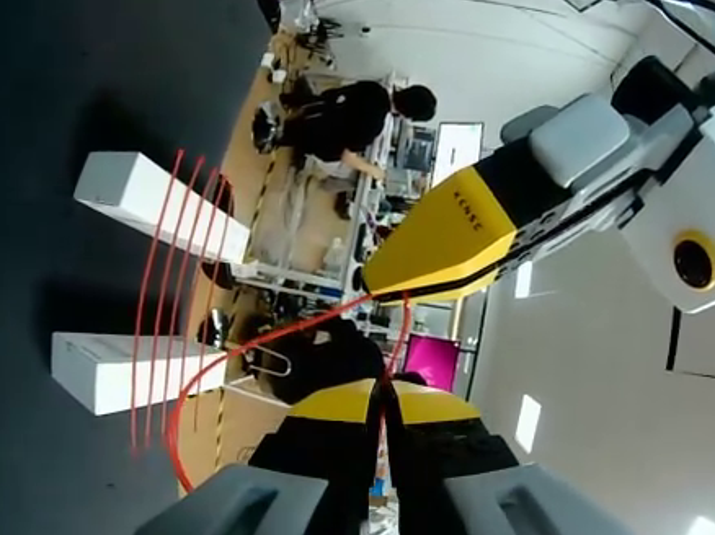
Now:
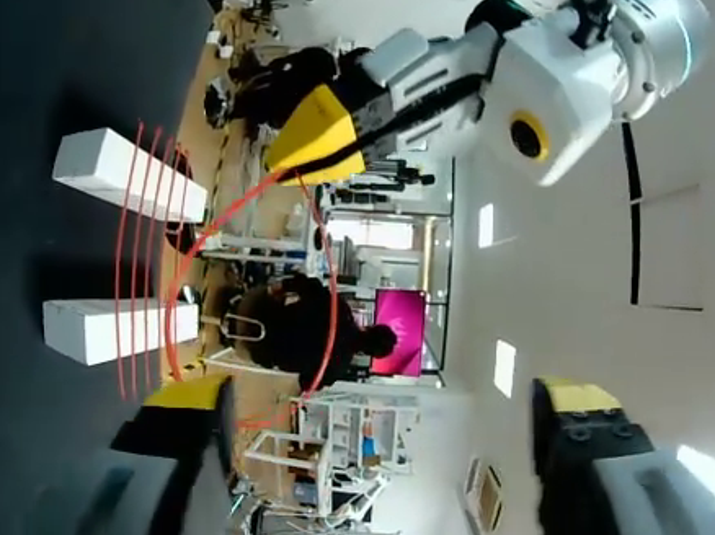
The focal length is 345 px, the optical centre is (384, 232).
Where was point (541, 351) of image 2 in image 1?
[566, 409]
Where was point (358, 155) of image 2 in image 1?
[494, 272]
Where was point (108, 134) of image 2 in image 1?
[140, 160]
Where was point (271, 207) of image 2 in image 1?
[310, 238]
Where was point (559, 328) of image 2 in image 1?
[589, 388]
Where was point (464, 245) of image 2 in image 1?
[500, 294]
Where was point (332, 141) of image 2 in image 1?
[476, 262]
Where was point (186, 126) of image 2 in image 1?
[232, 153]
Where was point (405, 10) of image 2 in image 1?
[463, 51]
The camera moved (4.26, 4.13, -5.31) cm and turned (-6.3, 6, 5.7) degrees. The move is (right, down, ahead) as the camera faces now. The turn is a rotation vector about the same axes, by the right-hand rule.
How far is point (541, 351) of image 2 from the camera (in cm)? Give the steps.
In image 1: (566, 409)
Lens distortion: too large to triangulate
Estimated depth: about 275.4 cm
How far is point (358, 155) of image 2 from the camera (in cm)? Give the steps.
In image 1: (494, 272)
Lens distortion: small
Without the rotation = (494, 272) rotated by (6.3, -6, -5.7) degrees = (456, 224)
Parallax in x = 456 - 358 = 98 px
Pixels from centre = 456 - 384 = 72 px
Depth = (focal length * move right - pixels from centre * move ahead) / parallax = (345 * 4.26 - 72 * (-5.31)) / 98 = (1469.7 - (-382.32)) / 98 = 1852.02 / 98 = 18.9 cm
